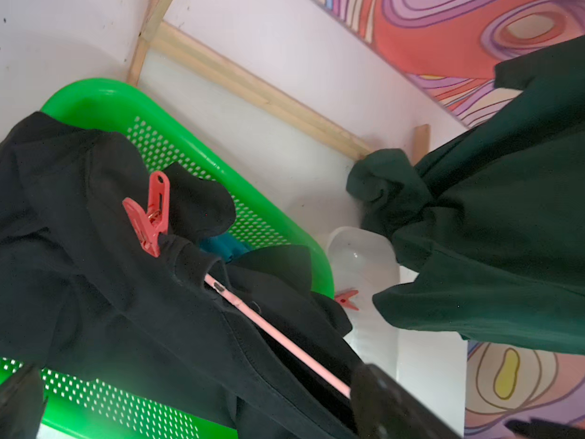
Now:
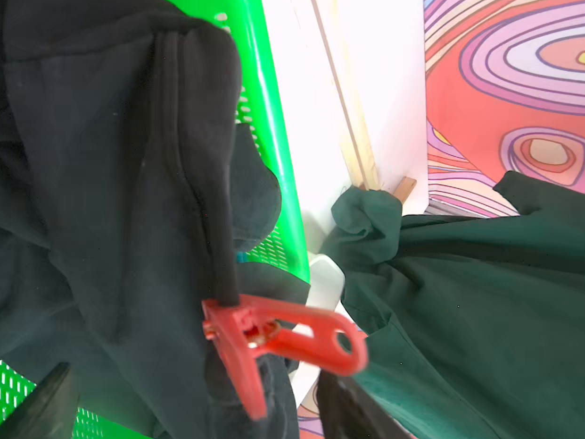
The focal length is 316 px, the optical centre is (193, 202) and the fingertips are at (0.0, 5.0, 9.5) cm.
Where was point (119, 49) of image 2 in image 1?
[70, 165]
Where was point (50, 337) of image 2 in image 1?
[114, 343]
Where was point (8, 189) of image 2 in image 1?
[49, 249]
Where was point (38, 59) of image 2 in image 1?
[36, 182]
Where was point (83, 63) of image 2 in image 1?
[54, 177]
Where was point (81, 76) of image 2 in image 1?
[54, 182]
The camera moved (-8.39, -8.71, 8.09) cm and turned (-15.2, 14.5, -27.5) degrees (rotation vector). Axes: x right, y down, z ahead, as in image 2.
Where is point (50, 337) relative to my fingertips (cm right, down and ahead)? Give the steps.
Match in image 1: (114, 343)
Lens distortion: small
Without the rotation = (114, 343) rotated by (15.2, -14.5, 27.5) degrees = (-10, 191)
Shift in y = 191 − 337 = -146 px
Pixels from centre = 191 − 202 = -11 px
Depth = (focal length × move down − pixels from centre × move ahead) ÷ shift = (316 × (-8.71) − (-11) × 8.09) ÷ (-146) = (-2752.36 − (-88.99)) ÷ (-146) = -2663.37 ÷ (-146) = 18.2 cm
Right of the camera ≈ -8.2 cm
Down from the camera ≈ 7.3 cm
From the fingertips = (right, down, depth) − fingertips = (-8.2, 7.3, 18.2) − (0.0, 5.0, 9.5) = (-8.2, 2.3, 8.7) cm
Between the fingers? no
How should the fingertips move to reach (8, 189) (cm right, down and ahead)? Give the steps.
Match in image 1: (49, 249)
Lens distortion: small
Without the rotation = (49, 249) rotated by (15.2, -14.5, 27.5) degrees = (-51, 60)
Shift in y = 60 − 189 = -129 px
Pixels from centre = 60 − 202 = -142 px
Depth = (focal length × move down − pixels from centre × move ahead) ÷ shift = (316 × (-8.71) − (-142) × 8.09) ÷ (-129) = (-2752.36 − (-1148.78)) ÷ (-129) = -1603.58 ÷ (-129) = 12.4 cm
Right of the camera = (x − centre x) × depth ÷ focal length = (8 − 193) × 12.4 ÷ 316 = -7.3 cm
Down from the camera = (y − centre y) × depth ÷ focal length = (189 − 202) × 12.4 ÷ 316 = -0.5 cm
From the fingertips = (right, down, depth) − fingertips = (-7.3, -0.5, 12.4) − (0.0, 5.0, 9.5) = (-7.3, -5.5, 2.9) cm
Between the fingers? no
